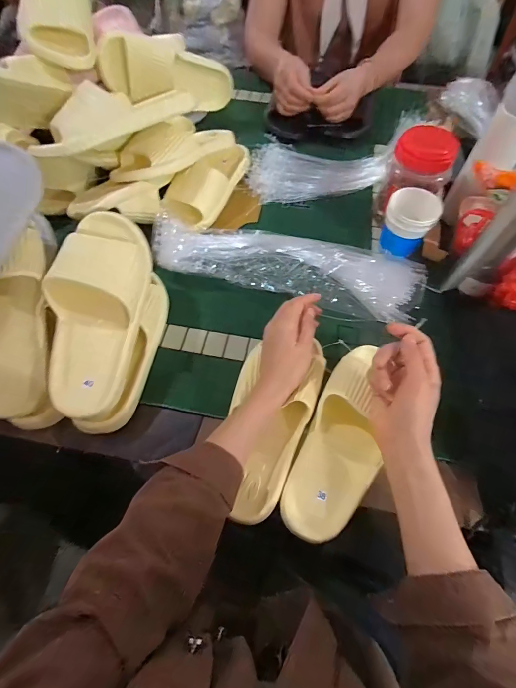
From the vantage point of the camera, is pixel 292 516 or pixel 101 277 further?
pixel 101 277

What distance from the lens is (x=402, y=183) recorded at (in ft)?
1.804

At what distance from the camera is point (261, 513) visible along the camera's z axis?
372 mm

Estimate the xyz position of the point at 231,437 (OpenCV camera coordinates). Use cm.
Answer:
(-2.9, 10.3, 37.2)

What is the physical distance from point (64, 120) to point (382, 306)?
532mm

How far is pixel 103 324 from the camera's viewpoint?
41.8 centimetres

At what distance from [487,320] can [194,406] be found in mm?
392

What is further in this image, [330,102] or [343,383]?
[330,102]

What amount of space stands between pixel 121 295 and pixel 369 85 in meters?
0.680

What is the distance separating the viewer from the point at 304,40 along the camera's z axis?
0.901 m

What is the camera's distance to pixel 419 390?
13.21 inches

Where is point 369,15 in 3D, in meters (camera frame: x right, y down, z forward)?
(0.265, -0.781, 0.807)

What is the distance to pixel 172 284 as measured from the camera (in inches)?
20.72

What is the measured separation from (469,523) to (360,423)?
0.163m

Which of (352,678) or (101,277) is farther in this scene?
(101,277)

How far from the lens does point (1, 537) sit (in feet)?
1.302

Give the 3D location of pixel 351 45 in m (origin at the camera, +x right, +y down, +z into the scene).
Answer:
(0.235, -0.751, 0.857)

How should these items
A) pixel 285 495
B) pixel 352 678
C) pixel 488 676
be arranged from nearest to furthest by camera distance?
pixel 488 676
pixel 352 678
pixel 285 495

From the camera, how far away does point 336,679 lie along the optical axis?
0.292m

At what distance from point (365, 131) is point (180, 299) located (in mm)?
586

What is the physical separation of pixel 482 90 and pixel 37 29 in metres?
0.854

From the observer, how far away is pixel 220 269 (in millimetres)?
532

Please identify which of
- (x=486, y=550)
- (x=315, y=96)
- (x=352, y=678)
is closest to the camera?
(x=352, y=678)
